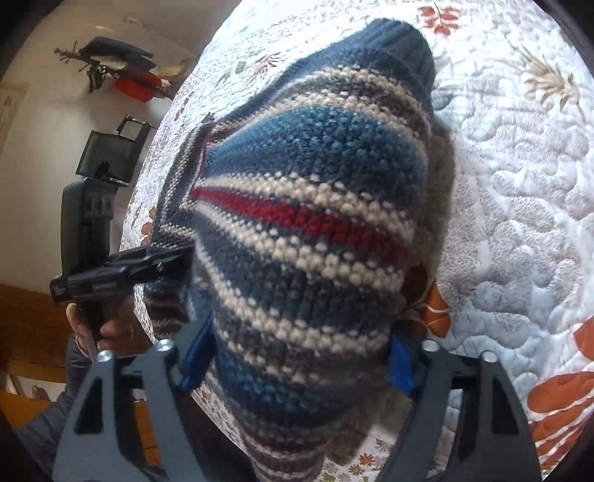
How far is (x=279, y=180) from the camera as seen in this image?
0.255 ft

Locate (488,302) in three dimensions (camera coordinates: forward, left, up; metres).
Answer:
(0.086, -0.100, -0.031)

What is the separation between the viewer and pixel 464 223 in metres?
0.102

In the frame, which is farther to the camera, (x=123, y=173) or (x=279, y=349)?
(x=123, y=173)

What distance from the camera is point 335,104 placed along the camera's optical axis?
0.243 ft

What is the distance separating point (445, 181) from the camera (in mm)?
111

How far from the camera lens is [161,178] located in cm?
42.9

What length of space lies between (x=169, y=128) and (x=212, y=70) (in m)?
0.211

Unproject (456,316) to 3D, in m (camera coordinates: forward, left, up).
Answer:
(0.098, -0.085, -0.039)

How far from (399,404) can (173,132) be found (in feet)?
2.204

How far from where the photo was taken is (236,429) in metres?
0.199

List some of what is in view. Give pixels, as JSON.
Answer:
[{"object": "rack", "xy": [119, 73]}]

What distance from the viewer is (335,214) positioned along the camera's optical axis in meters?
0.070

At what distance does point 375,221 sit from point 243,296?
0.173 feet

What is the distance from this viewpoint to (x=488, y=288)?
3.44 inches

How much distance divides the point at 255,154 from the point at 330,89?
43 millimetres

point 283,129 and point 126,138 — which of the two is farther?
point 126,138

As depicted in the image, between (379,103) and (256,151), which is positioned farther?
(256,151)
